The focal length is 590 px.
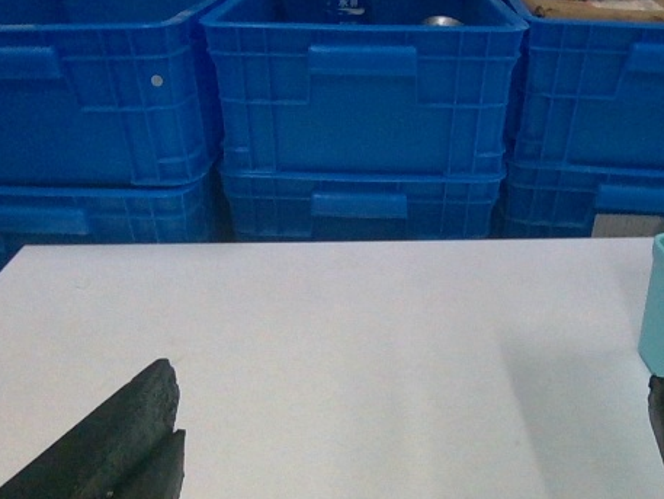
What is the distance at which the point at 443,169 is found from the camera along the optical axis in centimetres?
62.5

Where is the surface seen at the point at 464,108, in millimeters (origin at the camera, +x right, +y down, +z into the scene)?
(134, -143, 586)

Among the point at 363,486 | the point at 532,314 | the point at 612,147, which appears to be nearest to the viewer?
the point at 363,486

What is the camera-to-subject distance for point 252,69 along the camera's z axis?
1.895 feet

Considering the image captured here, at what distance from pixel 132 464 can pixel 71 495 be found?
0.013 meters

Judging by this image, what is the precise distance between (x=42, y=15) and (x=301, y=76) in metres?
0.483

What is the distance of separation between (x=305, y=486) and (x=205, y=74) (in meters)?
0.416

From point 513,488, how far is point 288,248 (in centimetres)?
32.7

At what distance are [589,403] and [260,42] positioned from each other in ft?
1.395

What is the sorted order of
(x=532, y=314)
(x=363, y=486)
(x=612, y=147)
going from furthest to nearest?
(x=612, y=147) > (x=532, y=314) > (x=363, y=486)

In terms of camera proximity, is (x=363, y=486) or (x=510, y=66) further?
(x=510, y=66)

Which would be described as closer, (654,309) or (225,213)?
(654,309)

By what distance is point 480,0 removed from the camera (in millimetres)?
741

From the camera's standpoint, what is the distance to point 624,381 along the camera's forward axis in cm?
42.9

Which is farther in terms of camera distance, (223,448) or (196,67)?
(196,67)

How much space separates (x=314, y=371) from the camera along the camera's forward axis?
0.455m

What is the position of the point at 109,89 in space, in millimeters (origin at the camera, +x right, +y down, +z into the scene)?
(-204, -148, 552)

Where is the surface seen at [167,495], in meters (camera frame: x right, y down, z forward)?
(-0.027, 0.040, 0.099)

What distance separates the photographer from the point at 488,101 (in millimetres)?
583

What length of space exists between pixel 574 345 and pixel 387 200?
0.249 metres

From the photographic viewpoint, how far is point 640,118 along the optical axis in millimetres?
609

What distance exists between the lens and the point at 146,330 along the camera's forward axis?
506mm

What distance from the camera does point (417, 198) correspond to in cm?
63.9
